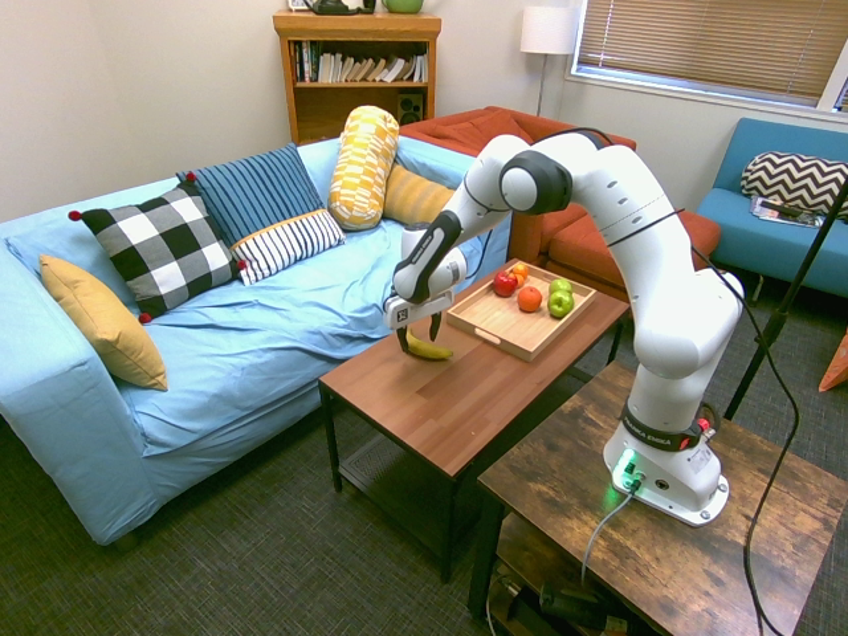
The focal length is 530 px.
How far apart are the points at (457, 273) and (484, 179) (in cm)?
27.7
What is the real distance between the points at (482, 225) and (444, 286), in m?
0.200
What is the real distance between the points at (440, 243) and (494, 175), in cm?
17.5
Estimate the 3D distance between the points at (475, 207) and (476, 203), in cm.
0.9
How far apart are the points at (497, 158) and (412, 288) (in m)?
0.334
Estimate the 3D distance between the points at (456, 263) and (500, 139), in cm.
32.1
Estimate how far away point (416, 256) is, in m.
1.089
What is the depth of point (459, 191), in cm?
101.2
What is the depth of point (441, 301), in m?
1.362
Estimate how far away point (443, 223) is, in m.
1.017
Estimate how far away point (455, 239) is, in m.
1.022
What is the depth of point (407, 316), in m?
1.313
